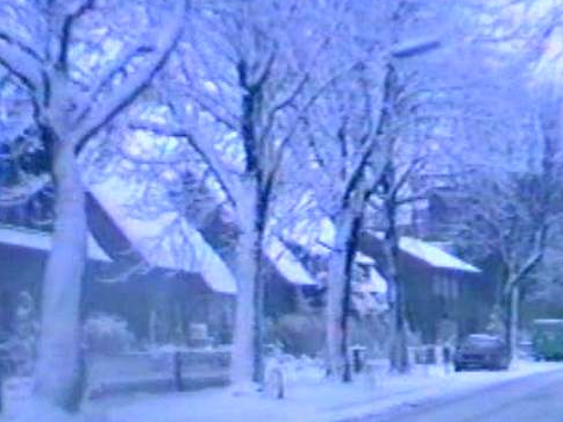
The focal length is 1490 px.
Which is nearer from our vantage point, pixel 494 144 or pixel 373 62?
pixel 373 62

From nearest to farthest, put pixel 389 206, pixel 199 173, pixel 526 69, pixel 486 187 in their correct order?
pixel 526 69
pixel 199 173
pixel 389 206
pixel 486 187

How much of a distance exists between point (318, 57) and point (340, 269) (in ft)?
30.9

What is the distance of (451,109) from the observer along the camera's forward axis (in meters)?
37.2

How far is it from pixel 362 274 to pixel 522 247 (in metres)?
7.10

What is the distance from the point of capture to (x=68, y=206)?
2180 cm

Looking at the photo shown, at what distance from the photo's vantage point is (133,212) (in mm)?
36713

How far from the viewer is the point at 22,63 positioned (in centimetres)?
2098

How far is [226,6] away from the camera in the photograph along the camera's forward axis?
2223cm

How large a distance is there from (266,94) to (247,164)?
1620 mm

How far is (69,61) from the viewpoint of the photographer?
21852 millimetres

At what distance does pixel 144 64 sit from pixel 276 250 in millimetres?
27596

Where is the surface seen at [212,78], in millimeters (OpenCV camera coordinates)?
(-1409, -2703, 30442)

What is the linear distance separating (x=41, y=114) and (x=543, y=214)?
140ft

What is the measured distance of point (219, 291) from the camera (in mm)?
51844

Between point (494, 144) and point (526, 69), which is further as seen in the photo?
point (494, 144)

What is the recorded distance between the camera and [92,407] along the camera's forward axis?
24.8m

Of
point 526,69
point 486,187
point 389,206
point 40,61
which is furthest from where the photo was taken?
point 486,187

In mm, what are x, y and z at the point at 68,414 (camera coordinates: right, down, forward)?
(-3034, 2896, 21293)

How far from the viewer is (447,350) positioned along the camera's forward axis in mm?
61269

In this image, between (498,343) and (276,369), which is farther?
(498,343)

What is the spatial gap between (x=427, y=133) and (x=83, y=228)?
1867cm

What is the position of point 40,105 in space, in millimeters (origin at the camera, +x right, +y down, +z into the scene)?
(-3418, -1500, 21250)
